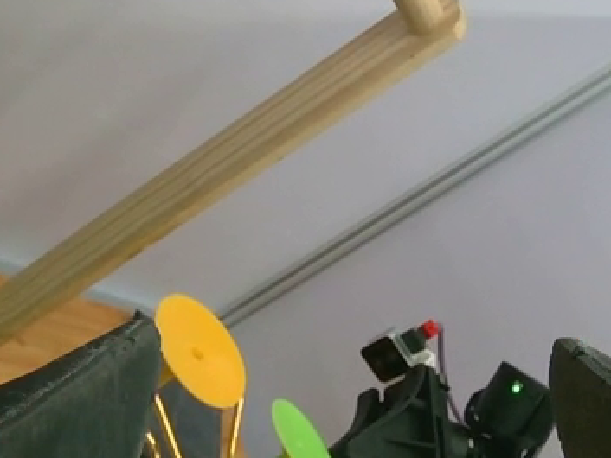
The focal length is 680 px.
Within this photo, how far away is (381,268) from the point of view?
110.9 centimetres

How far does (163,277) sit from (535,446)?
0.638 metres

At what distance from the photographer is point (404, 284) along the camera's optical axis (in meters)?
1.081

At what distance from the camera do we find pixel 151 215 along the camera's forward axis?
56.7 centimetres

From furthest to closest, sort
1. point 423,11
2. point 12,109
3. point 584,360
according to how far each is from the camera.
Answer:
1. point 12,109
2. point 423,11
3. point 584,360

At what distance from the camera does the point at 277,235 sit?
3.499 ft

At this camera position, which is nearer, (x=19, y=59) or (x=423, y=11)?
(x=423, y=11)

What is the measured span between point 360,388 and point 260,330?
217 millimetres

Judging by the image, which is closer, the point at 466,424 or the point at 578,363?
the point at 578,363

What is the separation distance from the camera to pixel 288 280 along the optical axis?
116.5 cm

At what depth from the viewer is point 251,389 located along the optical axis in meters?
1.150

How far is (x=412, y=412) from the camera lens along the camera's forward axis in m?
0.545

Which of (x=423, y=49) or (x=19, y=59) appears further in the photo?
(x=19, y=59)

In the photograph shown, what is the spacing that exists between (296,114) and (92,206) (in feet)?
1.357

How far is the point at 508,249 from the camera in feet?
3.342

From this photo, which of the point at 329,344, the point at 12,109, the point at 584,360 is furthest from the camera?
the point at 329,344

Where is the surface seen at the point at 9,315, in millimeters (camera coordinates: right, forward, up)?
(-260, 610, -77)

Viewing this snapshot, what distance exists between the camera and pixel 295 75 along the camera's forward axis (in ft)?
2.593

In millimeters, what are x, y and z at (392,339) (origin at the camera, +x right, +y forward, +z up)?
(81, 625, -104)

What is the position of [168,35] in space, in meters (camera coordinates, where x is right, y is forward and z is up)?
(-0.133, 0.680, 0.189)

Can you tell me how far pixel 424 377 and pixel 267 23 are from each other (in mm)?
396

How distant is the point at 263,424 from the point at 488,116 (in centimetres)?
61.4

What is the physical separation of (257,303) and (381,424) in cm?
67.2
